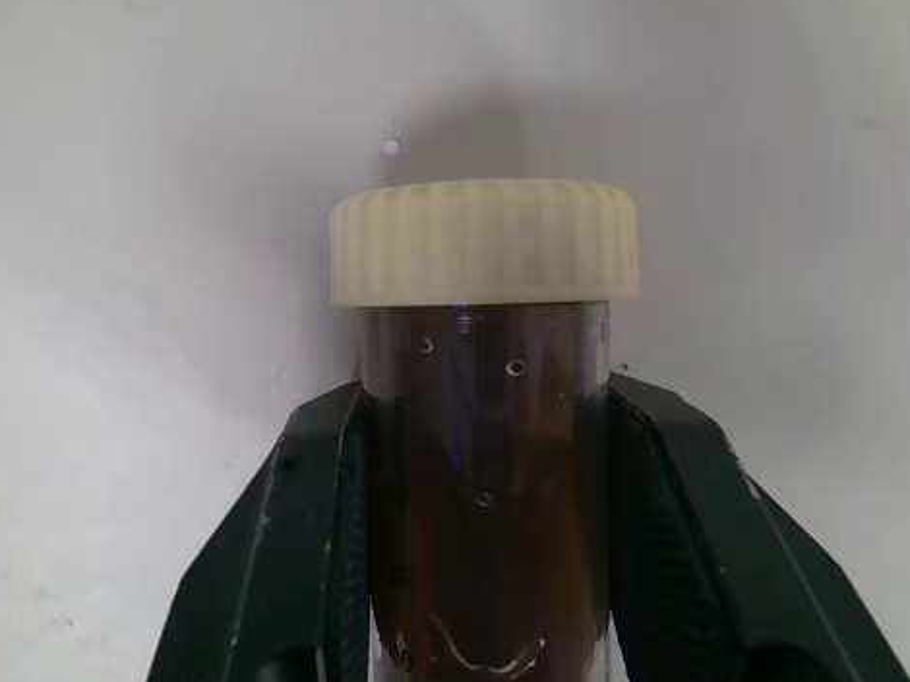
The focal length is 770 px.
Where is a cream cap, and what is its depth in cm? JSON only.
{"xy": [485, 241], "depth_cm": 7.6}
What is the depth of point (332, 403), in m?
0.085
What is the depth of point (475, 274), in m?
0.076
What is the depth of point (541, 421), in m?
0.077
